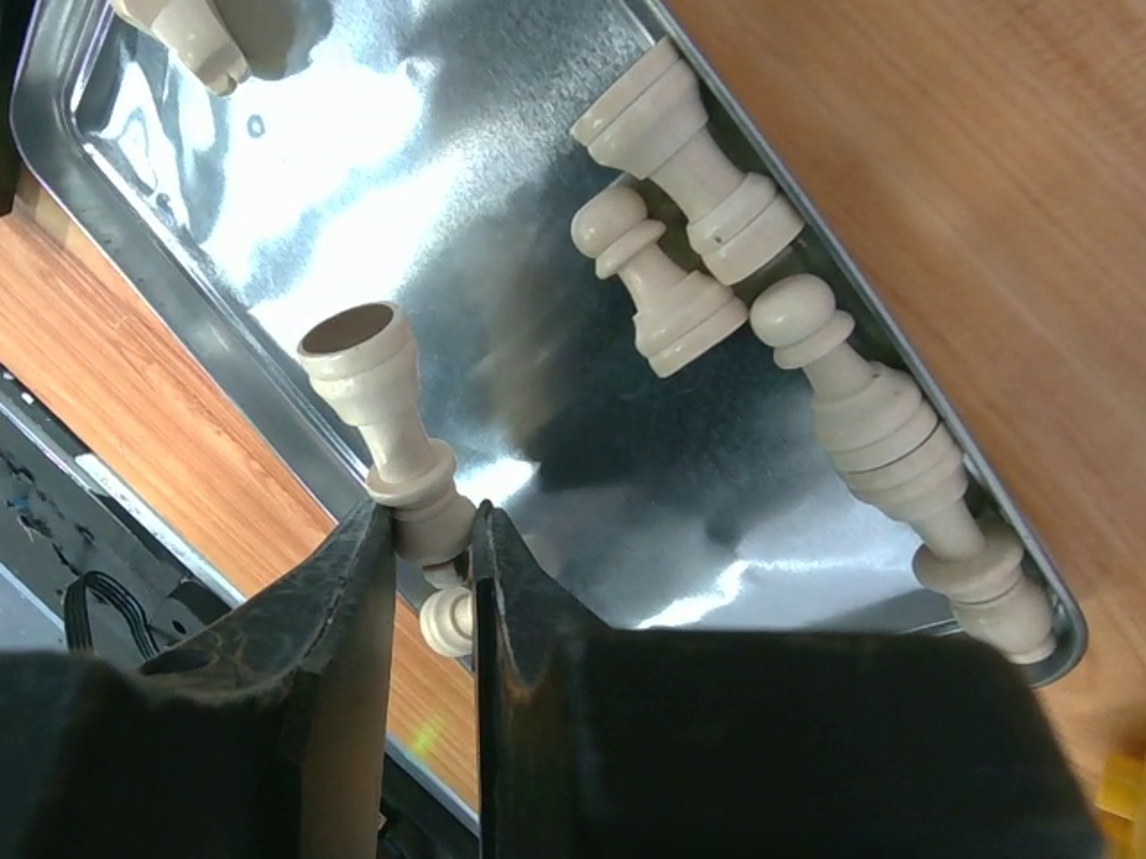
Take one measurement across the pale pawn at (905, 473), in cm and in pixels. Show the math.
True span ≈ 1.4 cm
Opposite edges: (866, 500), (953, 441)
Span in the image = √((953 − 866)² + (500 − 441)²) = 105 px
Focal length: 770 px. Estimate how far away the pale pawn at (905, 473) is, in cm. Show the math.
Depth = focal length × true span ÷ span in the image = 770 × 1.4 ÷ 105 = 10.3 cm
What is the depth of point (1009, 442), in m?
0.112
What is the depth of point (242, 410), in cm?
17.8
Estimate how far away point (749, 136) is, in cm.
9.8
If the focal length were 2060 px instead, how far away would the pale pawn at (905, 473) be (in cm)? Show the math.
Depth = focal length × true span ÷ span in the image = 2060 × 1.4 ÷ 105 = 27.5 cm
